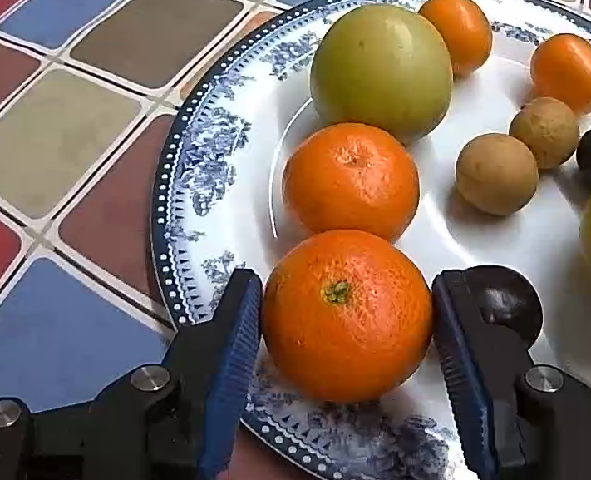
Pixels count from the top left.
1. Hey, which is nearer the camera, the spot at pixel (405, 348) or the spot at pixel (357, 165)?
the spot at pixel (405, 348)
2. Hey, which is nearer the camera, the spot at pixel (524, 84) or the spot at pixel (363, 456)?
the spot at pixel (363, 456)
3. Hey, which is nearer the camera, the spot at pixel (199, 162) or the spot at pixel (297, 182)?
the spot at pixel (297, 182)
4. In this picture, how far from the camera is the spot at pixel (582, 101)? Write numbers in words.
one hundred sixty-nine millimetres
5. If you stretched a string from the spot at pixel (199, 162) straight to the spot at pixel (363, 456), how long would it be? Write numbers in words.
one hundred eight millimetres
